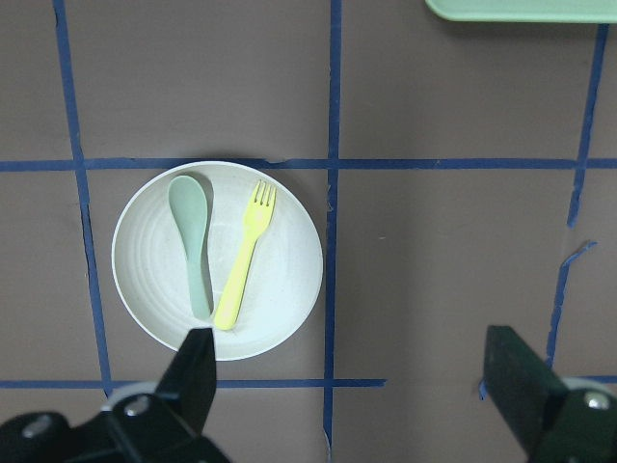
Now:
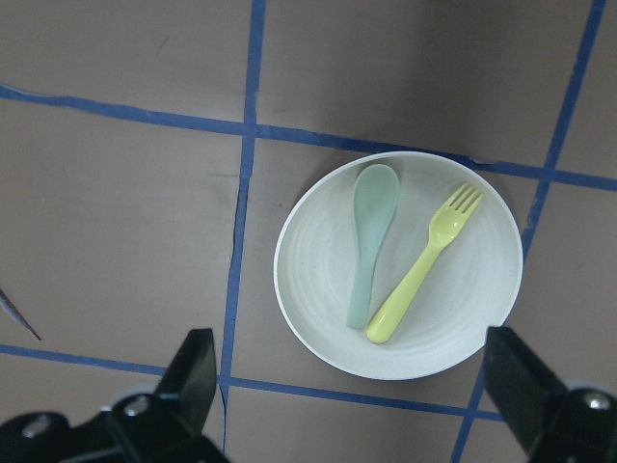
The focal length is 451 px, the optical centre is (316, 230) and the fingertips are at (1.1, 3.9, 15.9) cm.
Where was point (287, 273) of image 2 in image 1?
[132, 279]
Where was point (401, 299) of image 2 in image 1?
[234, 288]
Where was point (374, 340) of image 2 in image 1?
[222, 328]
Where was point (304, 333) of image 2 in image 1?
[156, 330]
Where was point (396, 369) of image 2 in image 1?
[243, 350]
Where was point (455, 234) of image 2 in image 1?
[266, 225]
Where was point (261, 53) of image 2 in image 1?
[76, 102]
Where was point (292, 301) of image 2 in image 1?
[142, 303]
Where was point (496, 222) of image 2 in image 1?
[295, 210]
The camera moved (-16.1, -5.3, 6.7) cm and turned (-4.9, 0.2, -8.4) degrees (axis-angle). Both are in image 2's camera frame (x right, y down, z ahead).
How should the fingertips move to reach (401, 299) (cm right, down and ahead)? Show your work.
In image 1: (234, 288)
Lens distortion: small
With the camera's turn undone = (234, 288) rotated by (4.9, -0.2, 8.4) degrees = (228, 237)
Shift in x = 228 - 401 = -173 px
Pixels from centre = 228 - 316 = -88 px
Depth = (focal length * move right - pixels from centre * move ahead) / shift = (451 * (-16.1) - (-88) * 6.7) / (-173) = (-7261.1 - (-589.6)) / (-173) = -6671.5 / (-173) = 38.6 cm
Right of the camera = (x - centre x) * depth / focal length = (401 - 316) * 38.6 / 451 = 7.3 cm
Down from the camera = (y - centre y) * depth / focal length = (299 - 230) * 38.6 / 451 = 5.9 cm
Offset = (right, down, depth) - fingertips = (7.3, 5.9, 38.6) - (1.1, 3.9, 15.9) = (6.2, 2.0, 22.7) cm
Would closing now pinch that exact spot? no
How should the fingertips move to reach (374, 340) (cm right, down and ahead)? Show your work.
In image 1: (222, 328)
Lens distortion: small
With the camera's turn undone = (222, 328) rotated by (4.9, -0.2, 8.4) degrees = (211, 274)
Shift in x = 211 - 374 = -163 px
Pixels from centre = 211 - 316 = -105 px
Depth = (focal length * move right - pixels from centre * move ahead) / shift = (451 * (-16.1) - (-105) * 6.7) / (-163) = (-7261.1 - (-703.5)) / (-163) = -6557.6 / (-163) = 40.2 cm
Right of the camera = (x - centre x) * depth / focal length = (374 - 316) * 40.2 / 451 = 5.2 cm
Down from the camera = (y - centre y) * depth / focal length = (340 - 230) * 40.2 / 451 = 9.8 cm
Offset = (right, down, depth) - fingertips = (5.2, 9.8, 40.2) - (1.1, 3.9, 15.9) = (4.1, 5.9, 24.3) cm
Would closing now pinch that exact spot? no
